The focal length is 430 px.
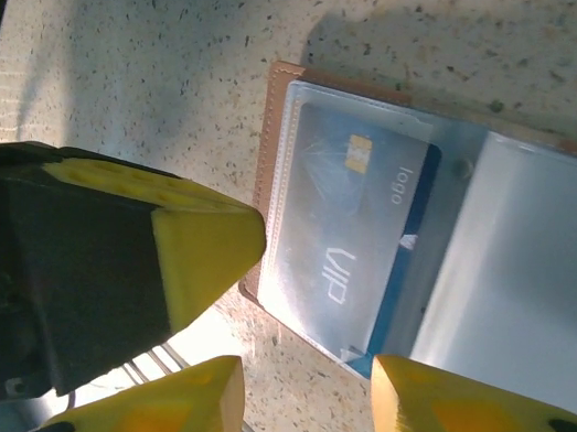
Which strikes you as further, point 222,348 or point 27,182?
point 222,348

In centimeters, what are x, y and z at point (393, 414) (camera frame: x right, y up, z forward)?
(1.8, -3.4, 7.2)

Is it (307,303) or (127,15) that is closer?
(307,303)

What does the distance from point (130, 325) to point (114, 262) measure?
0.058ft

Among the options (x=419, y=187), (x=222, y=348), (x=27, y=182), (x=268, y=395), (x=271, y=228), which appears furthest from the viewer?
(x=222, y=348)

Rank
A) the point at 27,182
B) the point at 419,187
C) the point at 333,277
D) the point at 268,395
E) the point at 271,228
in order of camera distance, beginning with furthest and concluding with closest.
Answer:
the point at 268,395 → the point at 271,228 → the point at 333,277 → the point at 419,187 → the point at 27,182

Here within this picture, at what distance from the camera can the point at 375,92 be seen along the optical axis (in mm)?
139

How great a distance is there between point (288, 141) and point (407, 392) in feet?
0.368

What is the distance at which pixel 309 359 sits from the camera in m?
0.187

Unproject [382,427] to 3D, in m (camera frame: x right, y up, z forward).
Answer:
(0.018, -0.041, 0.082)

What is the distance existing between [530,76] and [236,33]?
0.384ft

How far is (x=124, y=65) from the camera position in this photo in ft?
0.812

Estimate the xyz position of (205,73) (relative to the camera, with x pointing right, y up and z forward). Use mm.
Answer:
(-38, 65, 199)

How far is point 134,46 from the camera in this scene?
0.237 metres

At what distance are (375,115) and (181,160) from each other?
0.416ft

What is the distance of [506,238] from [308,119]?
0.074 meters

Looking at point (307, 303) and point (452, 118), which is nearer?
point (452, 118)

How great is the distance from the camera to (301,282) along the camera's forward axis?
16.5 cm

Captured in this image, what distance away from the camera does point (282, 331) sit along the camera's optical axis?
0.639 ft

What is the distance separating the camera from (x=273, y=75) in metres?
0.170

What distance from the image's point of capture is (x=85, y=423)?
64 mm

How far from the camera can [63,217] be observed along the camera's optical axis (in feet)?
0.336

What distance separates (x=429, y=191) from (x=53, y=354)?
10.9 centimetres
